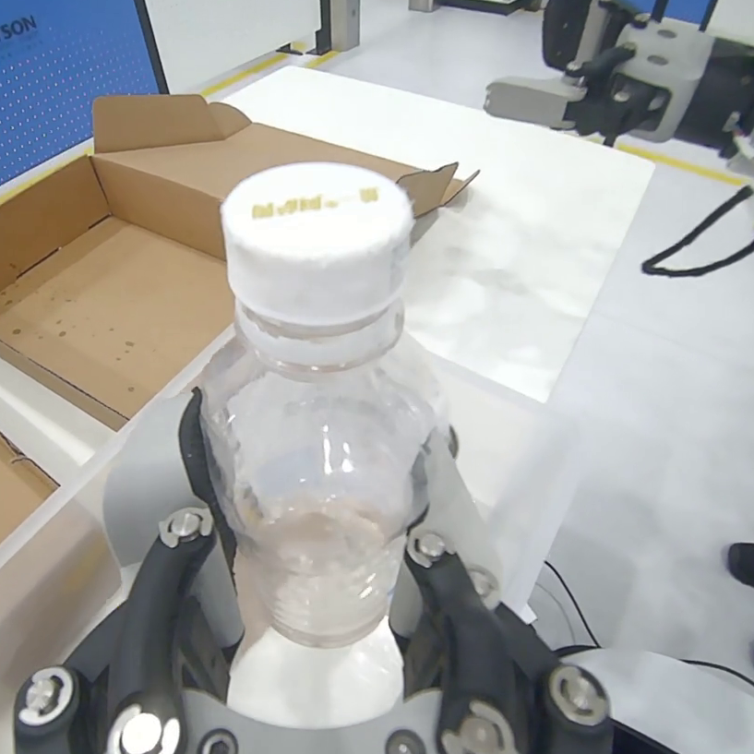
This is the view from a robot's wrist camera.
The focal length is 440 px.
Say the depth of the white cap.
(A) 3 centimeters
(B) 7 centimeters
B
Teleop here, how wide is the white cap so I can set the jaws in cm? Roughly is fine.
3 centimeters
